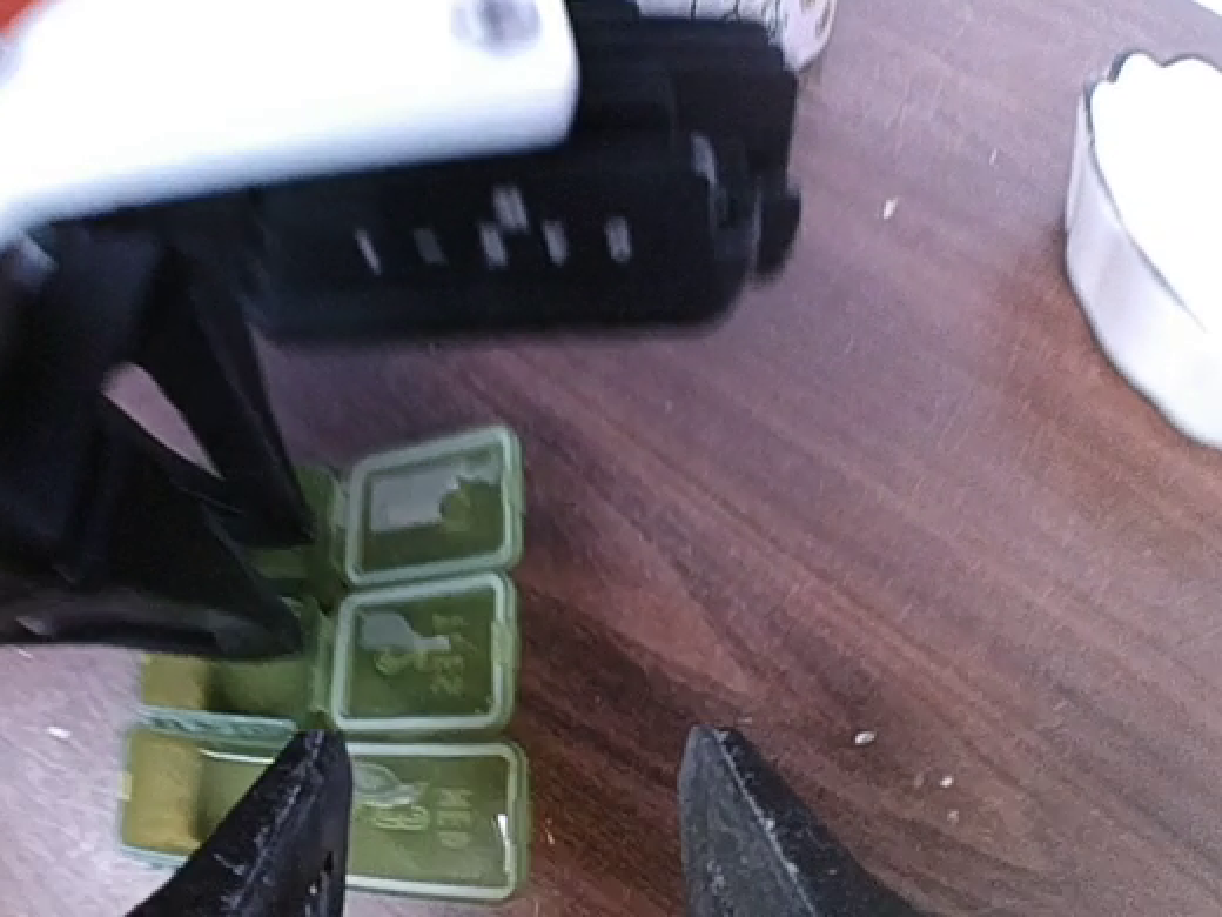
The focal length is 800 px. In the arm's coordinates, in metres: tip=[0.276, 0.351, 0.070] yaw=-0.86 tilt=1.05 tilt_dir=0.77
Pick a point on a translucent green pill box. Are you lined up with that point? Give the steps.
Translucent green pill box: at (438, 810)
Going straight down, the gripper lands at: (549, 802)
Error right in the image ≈ -0.017 m
Error up in the image ≈ -0.003 m
Image right, in the arm's axes = (cos(yaw), sin(yaw)) = (cos(-0.86), sin(-0.86)) = (0.652, -0.758)
Image up, in the arm's axes = (-sin(yaw), cos(yaw)) = (0.758, 0.652)
Move = error right × image right + error up × image up = -0.017 × (0.652, -0.758) + (-0.003) × (0.758, 0.652) = (-0.013, 0.011) m
New position = tip + move = (0.276, 0.351) + (-0.013, 0.011) = (0.263, 0.362) m
Distance to move = √((-0.013)² + 0.011²) = 0.017 m
Lined up (within 0.02 m)? 0.017 < 0.02, so yes
